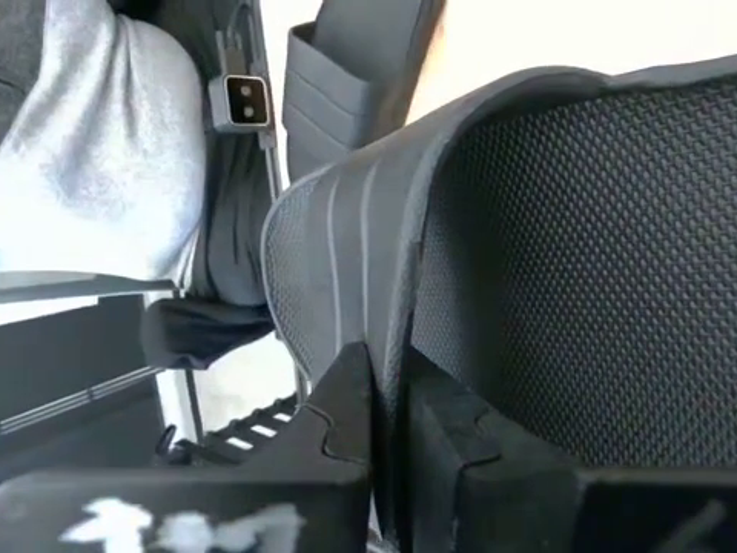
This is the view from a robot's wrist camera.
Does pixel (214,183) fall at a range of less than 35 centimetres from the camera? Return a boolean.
False
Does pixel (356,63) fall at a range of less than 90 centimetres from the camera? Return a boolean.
True
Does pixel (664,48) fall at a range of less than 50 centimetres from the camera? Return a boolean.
True
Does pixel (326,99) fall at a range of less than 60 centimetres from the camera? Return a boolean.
True
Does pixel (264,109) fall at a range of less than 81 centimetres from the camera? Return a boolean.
True
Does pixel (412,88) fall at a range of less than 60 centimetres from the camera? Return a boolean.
True
